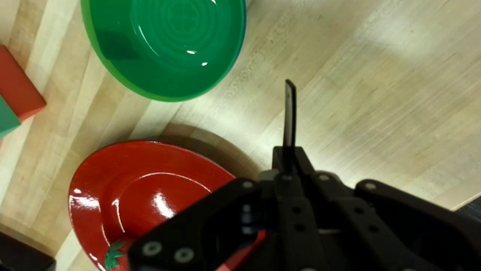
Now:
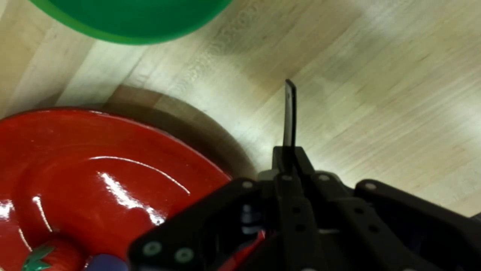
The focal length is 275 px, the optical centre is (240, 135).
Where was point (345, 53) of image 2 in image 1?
[316, 91]
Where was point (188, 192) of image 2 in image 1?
hidden
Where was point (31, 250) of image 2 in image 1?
[109, 245]
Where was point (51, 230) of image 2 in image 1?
[123, 230]
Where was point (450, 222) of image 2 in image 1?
on the gripper
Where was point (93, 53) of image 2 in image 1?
[152, 103]
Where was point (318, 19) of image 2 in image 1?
[293, 71]
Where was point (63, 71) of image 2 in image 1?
[134, 116]
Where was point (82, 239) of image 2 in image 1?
hidden
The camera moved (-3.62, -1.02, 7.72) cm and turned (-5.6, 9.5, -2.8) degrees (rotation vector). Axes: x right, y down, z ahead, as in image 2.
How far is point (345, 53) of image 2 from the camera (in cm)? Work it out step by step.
In image 1: (316, 91)
Lens distortion: small
With the camera's turn undone = (316, 91) rotated by (5.6, -9.5, 2.8) degrees = (272, 67)
Shift in x = 272 - 345 = -73 px
Pixels from centre = 272 - 240 = 32 px
Depth = (focal length * move right - pixels from centre * move ahead) / shift = (275 * (-3.62) - 32 * 7.72) / (-73) = (-995.5 - 247.04) / (-73) = -1242.54 / (-73) = 17.0 cm
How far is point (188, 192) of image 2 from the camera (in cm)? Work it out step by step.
In image 1: hidden, so can't triangulate
Depth ~ 22.9 cm
